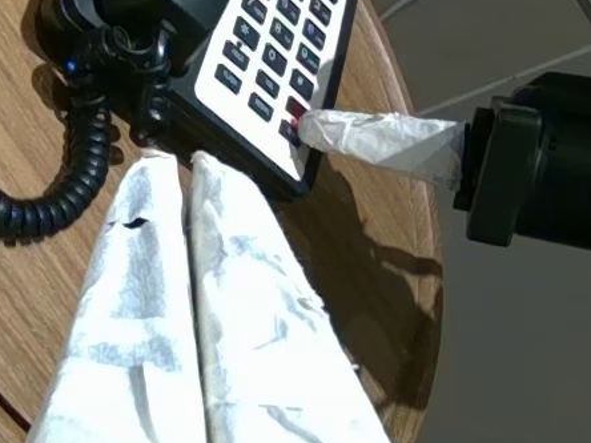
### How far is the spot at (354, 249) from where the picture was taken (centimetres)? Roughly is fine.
51cm

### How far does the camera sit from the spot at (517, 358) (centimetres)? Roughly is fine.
115cm

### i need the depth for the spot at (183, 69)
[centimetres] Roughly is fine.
35cm

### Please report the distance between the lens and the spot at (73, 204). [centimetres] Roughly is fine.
32cm

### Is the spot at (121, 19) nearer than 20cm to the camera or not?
No

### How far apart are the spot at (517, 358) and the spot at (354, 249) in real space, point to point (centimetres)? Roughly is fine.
69cm

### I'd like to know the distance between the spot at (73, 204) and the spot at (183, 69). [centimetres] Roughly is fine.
7cm

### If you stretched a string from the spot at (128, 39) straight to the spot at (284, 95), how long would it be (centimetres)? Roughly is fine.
10cm

